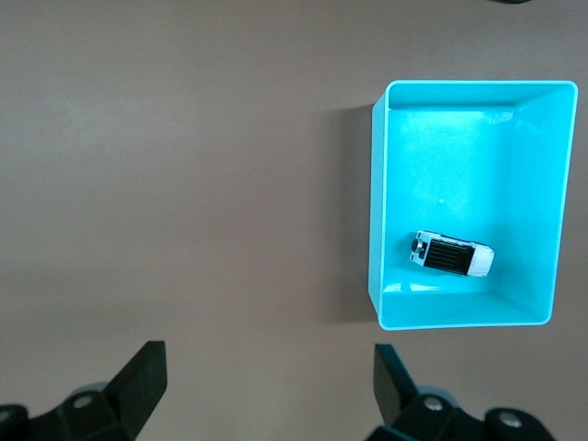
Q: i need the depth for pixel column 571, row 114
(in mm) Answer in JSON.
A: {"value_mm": 445}
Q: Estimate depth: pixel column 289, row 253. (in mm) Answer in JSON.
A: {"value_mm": 560}
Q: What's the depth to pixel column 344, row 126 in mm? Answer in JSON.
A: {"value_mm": 535}
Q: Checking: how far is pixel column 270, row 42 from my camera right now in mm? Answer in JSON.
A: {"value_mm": 512}
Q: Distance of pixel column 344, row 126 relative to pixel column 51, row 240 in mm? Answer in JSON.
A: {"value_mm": 480}
